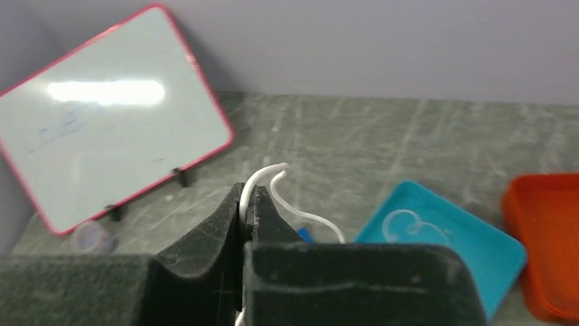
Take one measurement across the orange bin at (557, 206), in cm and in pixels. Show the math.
Real span: about 19.8 cm
Edge pixels: (558, 174), (558, 321)
Span in pixels = 321 - 174 = 147 px
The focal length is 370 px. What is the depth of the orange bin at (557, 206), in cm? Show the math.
Depth = focal length * real span / span in pixels = 370 * 19.8 / 147 = 49.8 cm
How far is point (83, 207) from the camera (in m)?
0.720
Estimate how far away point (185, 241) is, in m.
0.086
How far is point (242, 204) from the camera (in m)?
0.114
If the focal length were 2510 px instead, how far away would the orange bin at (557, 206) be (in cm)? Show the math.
Depth = focal length * real span / span in pixels = 2510 * 19.8 / 147 = 338.1 cm
